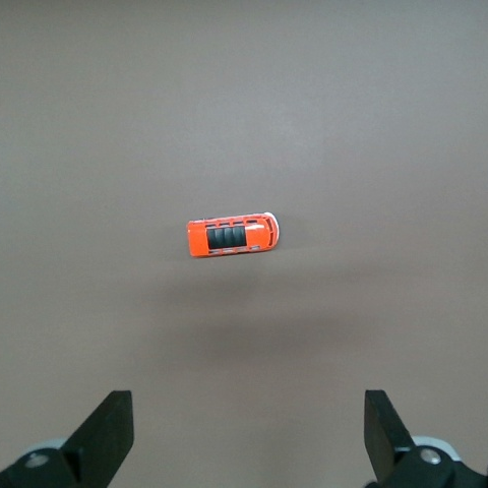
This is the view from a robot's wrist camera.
What do the fingertips have to move, sideways, up/down and forward/back, to reach the bus at 234,236? -> left 43mm, up 47mm, forward 354mm
